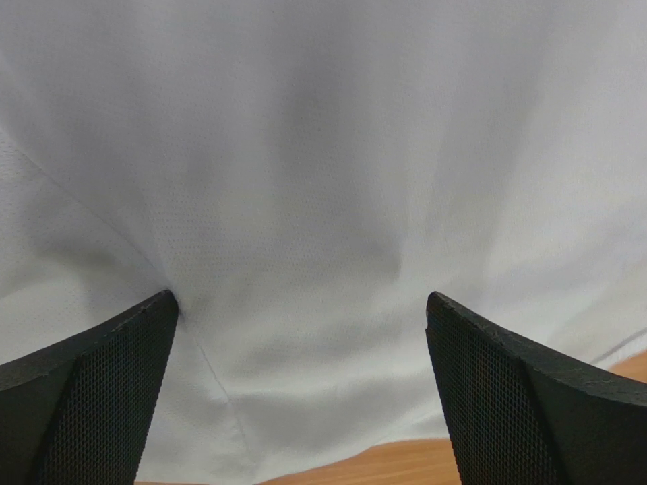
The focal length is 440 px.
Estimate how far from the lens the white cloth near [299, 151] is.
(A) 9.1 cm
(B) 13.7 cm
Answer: B
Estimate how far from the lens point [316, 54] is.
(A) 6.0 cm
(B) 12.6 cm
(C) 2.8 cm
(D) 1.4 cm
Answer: B
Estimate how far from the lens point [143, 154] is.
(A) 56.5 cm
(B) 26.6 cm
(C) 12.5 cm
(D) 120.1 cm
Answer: C
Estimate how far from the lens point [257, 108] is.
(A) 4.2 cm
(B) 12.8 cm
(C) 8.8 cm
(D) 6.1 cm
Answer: B
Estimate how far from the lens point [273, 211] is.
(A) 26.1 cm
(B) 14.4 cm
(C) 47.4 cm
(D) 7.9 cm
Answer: B
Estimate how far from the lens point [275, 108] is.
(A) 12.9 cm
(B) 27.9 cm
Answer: A
